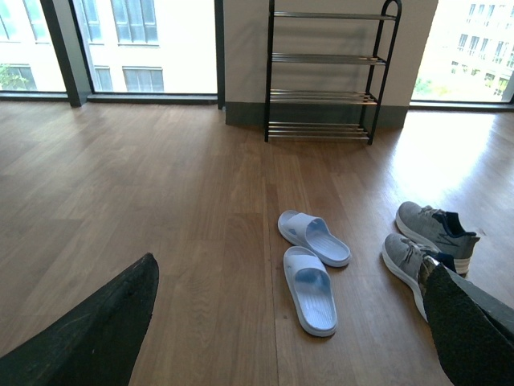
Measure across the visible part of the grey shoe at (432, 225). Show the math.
Actual span: about 22.3 cm
Endpoints: (402, 204), (472, 253)
Apparent span = sqrt((472 - 402)^2 + (253 - 204)^2) = 85 px
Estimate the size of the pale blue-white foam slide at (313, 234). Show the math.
Actual span: about 22.2 cm
Endpoints: (281, 215), (350, 257)
Apparent span = sqrt((350 - 281)^2 + (257 - 215)^2) = 81 px
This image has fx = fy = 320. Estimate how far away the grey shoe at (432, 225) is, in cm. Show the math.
Distance from the camera = focal length * actual span / apparent span = 320 * 22.3 / 85 = 84.0 cm
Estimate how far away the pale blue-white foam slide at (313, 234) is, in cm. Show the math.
Distance from the camera = focal length * actual span / apparent span = 320 * 22.2 / 81 = 87.7 cm
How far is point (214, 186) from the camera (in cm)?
111.5
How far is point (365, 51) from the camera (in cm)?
138.6
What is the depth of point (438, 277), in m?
0.09
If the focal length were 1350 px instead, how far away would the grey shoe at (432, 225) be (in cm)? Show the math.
Distance from the camera = focal length * actual span / apparent span = 1350 * 22.3 / 85 = 354.2 cm
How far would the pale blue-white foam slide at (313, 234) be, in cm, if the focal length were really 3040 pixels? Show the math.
Distance from the camera = focal length * actual span / apparent span = 3040 * 22.2 / 81 = 833.2 cm
